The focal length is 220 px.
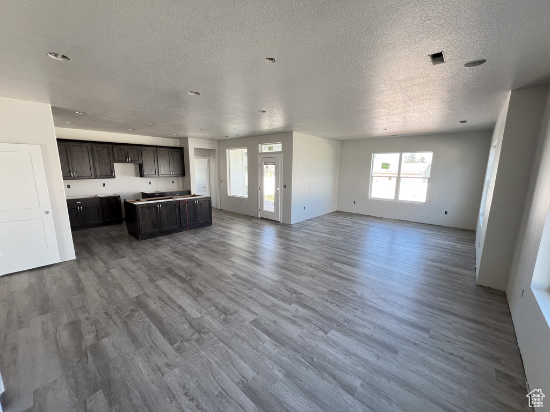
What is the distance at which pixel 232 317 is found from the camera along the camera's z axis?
2.48m

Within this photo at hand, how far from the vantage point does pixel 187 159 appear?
7520 mm

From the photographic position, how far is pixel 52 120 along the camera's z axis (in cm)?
350

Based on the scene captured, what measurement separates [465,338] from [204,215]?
18.7 feet

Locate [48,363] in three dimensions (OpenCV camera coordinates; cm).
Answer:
(-197, 138, 188)

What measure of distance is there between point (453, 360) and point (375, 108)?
131 inches

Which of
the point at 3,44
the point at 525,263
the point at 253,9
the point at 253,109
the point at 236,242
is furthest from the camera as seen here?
the point at 236,242

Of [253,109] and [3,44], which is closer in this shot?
[3,44]

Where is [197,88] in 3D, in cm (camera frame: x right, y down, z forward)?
(-96, -146, 270)

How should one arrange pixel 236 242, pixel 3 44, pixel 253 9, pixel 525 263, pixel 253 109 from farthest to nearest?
pixel 236 242
pixel 253 109
pixel 525 263
pixel 3 44
pixel 253 9

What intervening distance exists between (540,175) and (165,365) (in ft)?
13.8

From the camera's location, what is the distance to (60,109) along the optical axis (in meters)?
3.76

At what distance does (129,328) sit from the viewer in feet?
7.54

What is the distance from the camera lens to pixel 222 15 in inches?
54.9

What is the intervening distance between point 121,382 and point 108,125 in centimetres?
566

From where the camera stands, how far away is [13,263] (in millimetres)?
3408

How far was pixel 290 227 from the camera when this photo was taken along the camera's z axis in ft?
20.3

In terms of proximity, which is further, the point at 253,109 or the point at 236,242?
the point at 236,242

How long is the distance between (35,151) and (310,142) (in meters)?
5.96

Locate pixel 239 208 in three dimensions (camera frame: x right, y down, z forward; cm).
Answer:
(-130, 9, 801)

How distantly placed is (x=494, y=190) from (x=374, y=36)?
9.34ft

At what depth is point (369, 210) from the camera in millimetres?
7730

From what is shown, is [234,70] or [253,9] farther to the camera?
[234,70]
